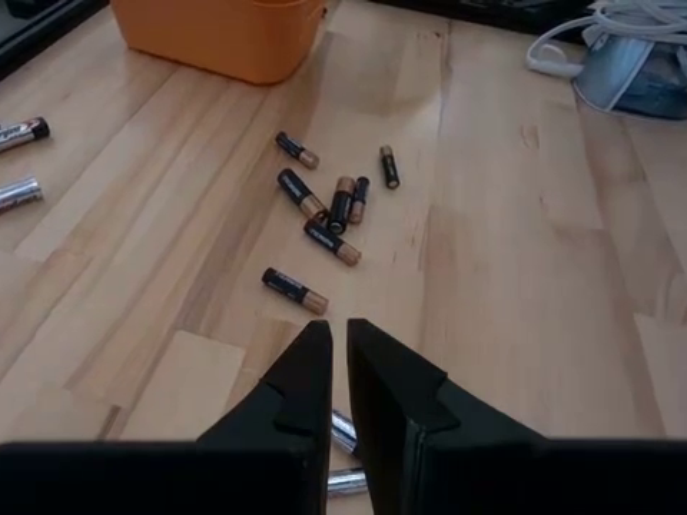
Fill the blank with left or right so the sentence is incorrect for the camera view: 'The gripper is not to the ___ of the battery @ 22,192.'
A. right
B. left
A.
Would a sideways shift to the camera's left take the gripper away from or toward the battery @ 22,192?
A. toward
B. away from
A.
